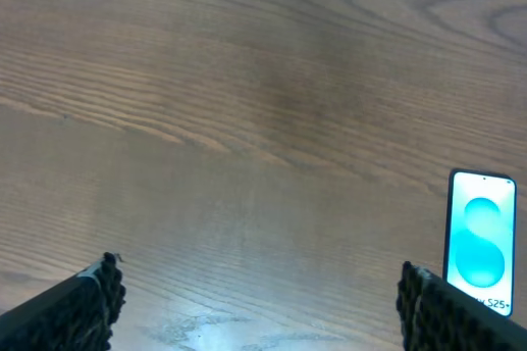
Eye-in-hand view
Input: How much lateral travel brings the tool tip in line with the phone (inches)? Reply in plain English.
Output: The horizontal offset in the image from the tool tip to the phone is 9.9 inches to the right.
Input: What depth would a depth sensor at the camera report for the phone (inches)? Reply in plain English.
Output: The phone appears at a camera distance of 15.0 inches.
